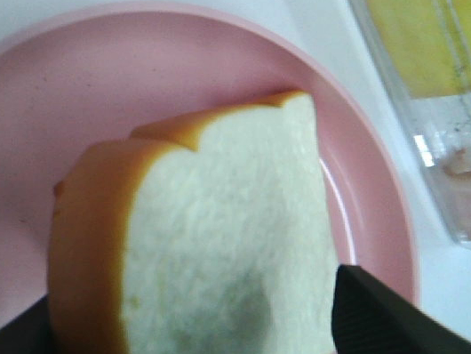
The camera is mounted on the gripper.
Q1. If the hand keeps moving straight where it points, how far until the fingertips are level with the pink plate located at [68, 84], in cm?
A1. 5.4 centimeters

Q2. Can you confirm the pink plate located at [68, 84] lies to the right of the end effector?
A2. no

